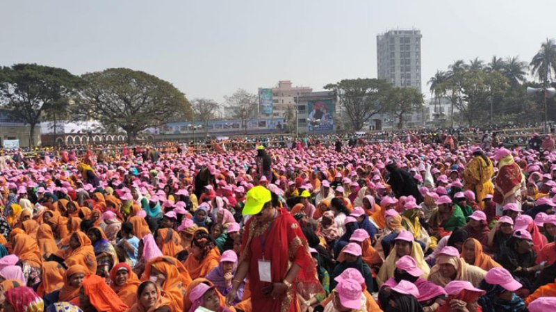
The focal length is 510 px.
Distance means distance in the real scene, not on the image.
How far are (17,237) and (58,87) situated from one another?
39.9 meters

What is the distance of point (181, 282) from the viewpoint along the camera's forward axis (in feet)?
13.4

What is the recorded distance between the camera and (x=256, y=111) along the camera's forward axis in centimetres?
7869

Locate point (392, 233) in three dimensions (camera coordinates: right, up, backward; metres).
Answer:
(1.13, -0.77, -5.09)

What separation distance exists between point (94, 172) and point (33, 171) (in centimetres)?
402

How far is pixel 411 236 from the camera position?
438 cm

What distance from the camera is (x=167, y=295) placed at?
149 inches

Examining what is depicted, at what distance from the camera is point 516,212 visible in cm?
523

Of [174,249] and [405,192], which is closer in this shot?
[174,249]

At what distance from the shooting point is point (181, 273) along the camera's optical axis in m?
4.22

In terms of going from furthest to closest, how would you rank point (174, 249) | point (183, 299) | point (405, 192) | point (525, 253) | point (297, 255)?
point (405, 192)
point (174, 249)
point (525, 253)
point (183, 299)
point (297, 255)

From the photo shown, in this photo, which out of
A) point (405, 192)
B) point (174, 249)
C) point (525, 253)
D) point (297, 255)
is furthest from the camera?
point (405, 192)

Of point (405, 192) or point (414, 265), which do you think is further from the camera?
point (405, 192)

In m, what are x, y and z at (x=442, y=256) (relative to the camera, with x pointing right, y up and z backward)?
(1.23, -0.76, -3.86)

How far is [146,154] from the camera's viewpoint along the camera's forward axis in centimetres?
2109

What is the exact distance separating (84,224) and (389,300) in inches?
156

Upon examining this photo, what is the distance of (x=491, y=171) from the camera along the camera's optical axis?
7586 mm

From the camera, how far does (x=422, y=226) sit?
608 centimetres

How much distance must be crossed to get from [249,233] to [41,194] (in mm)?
7577

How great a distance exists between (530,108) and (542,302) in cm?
4852

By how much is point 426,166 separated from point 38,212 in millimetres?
8103

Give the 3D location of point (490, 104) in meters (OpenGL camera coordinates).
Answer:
(20.17, 4.89, -48.91)

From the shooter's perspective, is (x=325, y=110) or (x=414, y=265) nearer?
(x=414, y=265)
